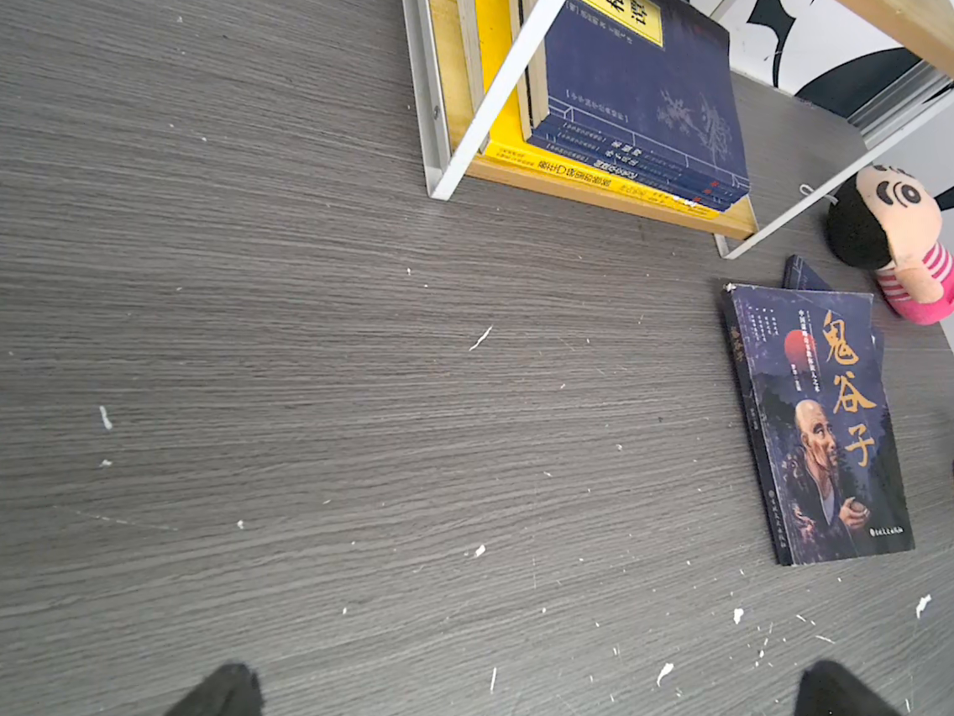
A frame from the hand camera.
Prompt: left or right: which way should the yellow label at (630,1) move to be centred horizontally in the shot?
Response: Left

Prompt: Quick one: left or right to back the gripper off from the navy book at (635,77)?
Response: Left

